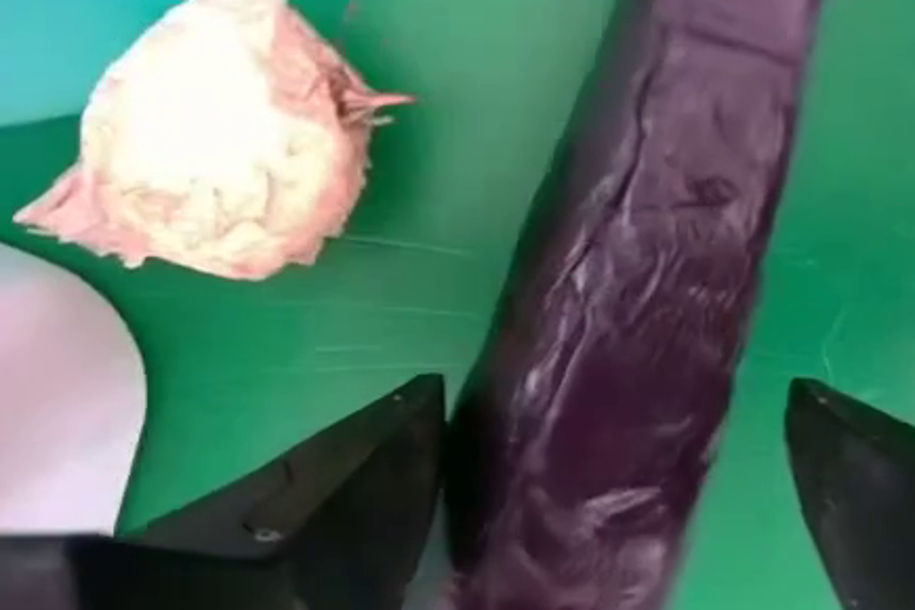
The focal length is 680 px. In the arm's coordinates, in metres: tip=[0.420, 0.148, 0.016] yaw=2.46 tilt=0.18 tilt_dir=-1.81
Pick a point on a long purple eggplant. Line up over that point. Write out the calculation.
Long purple eggplant: at (596, 400)
Spot straight below the gripper: (620, 407)
Gap right in the picture ≈ -0.003 m
Gap up in the picture ≈ 0.008 m
Picture right, in the arm's axes = (cos(yaw), sin(yaw)) = (cos(2.46), sin(2.46)) = (-0.777, 0.630)
Picture up, in the arm's axes = (-sin(yaw), cos(yaw)) = (-0.630, -0.777)
Move = gap right × picture right + gap up × picture up = -0.003 × (-0.777, 0.630) + 0.008 × (-0.630, -0.777) = (-0.003, -0.008) m
New position = tip + move = (0.420, 0.148) + (-0.003, -0.008) = (0.417, 0.140) m
Distance to move = √((-0.003)² + (-0.008)²) = 0.009 m
Lined up before the move (within 0.02 m)? 0.009 < 0.02, so yes
